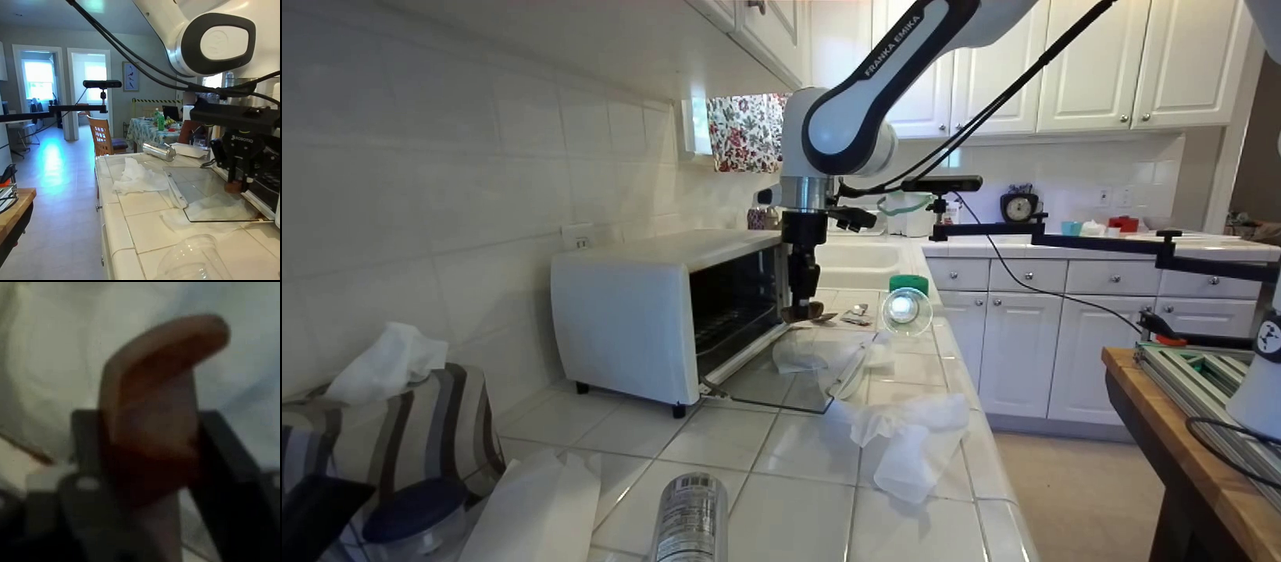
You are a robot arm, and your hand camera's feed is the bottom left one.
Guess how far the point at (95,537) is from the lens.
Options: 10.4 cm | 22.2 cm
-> 10.4 cm
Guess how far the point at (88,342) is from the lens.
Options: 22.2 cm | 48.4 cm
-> 22.2 cm
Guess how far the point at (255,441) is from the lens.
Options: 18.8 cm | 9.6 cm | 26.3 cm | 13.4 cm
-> 26.3 cm
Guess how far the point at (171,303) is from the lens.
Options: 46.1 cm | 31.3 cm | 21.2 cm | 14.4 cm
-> 21.2 cm
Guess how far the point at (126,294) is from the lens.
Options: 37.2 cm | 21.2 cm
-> 21.2 cm
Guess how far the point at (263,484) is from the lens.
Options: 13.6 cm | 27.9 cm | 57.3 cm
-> 13.6 cm
